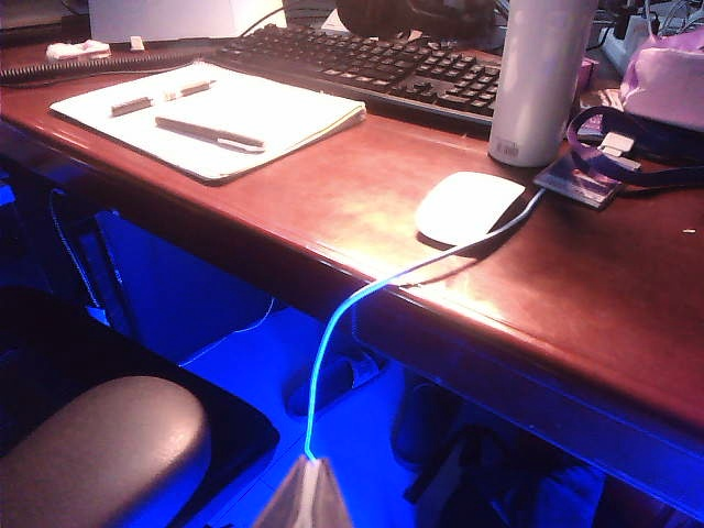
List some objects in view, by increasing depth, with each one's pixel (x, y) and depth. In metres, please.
black office chair: [98, 428]; 0.298 m
white computer mouse: [462, 207]; 0.385 m
pink pouch: [663, 79]; 0.470 m
badge holder with lanyard: [661, 119]; 0.485 m
pen: [249, 144]; 0.489 m
white notebook: [282, 118]; 0.549 m
pen: [140, 102]; 0.583 m
black keyboard: [425, 79]; 0.594 m
black coiled cable: [75, 67]; 0.691 m
dark slipper: [428, 411]; 1.115 m
dark slipper: [348, 372]; 1.212 m

